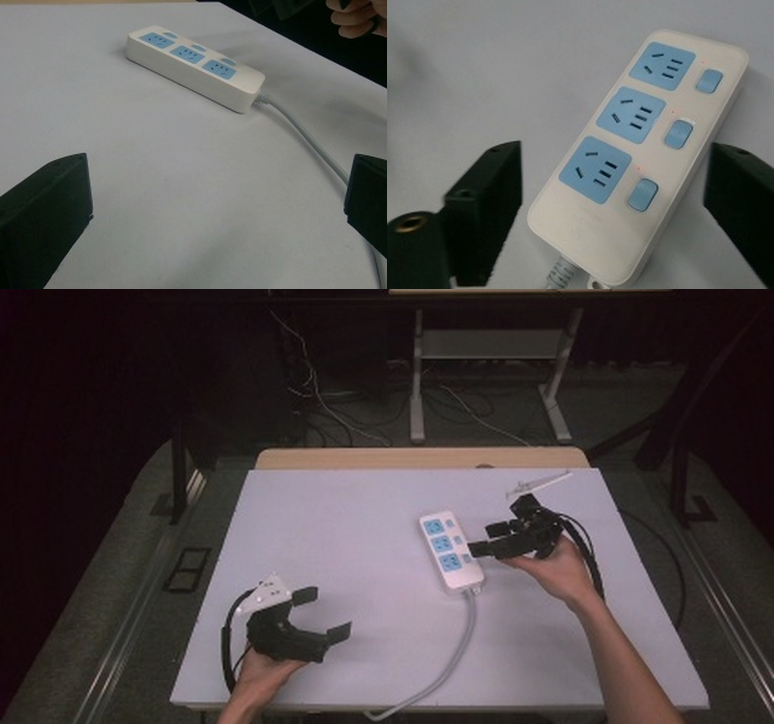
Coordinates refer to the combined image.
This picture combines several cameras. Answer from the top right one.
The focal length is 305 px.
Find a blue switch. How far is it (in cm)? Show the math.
Location: (678, 133)
Endpoints: (671, 147), (685, 121)
Size in the image = √((685 − 671)² + (147 − 121)²) = 30 px
Real size ≈ 1.8 cm
Depth = focal length × real size ÷ size in the image = 305 × 1.8 ÷ 30 = 18.3 cm
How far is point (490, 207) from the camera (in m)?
0.07
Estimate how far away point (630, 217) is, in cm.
16.3
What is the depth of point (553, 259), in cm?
19.2
